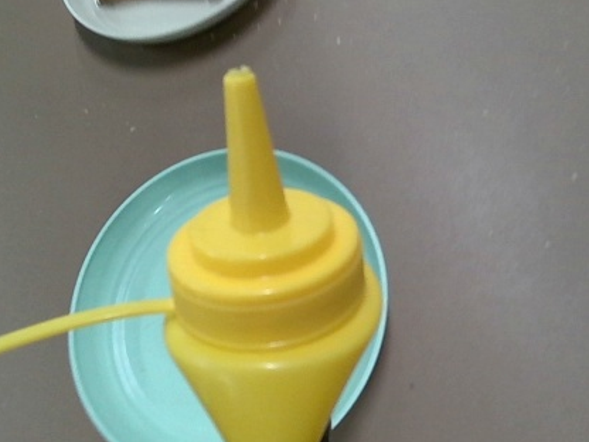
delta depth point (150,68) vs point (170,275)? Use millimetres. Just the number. 343
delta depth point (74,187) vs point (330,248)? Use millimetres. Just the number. 323
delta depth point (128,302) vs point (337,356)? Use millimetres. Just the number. 267
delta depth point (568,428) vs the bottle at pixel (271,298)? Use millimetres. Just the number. 182
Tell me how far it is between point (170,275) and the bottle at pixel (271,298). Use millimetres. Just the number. 20
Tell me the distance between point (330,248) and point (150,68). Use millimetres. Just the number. 385
